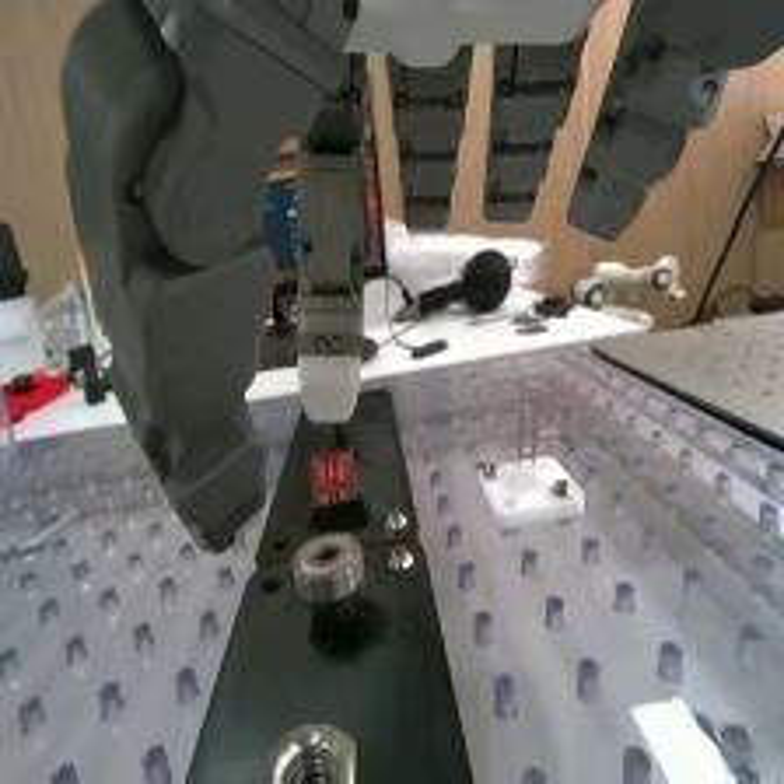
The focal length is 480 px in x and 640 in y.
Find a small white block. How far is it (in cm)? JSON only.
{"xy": [530, 491], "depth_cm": 21.1}
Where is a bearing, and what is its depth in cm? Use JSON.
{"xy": [327, 565], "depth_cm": 15.2}
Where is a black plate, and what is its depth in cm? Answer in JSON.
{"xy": [376, 673], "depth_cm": 13.4}
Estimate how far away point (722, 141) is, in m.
2.583
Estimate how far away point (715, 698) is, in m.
0.124
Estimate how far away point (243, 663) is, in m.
0.144
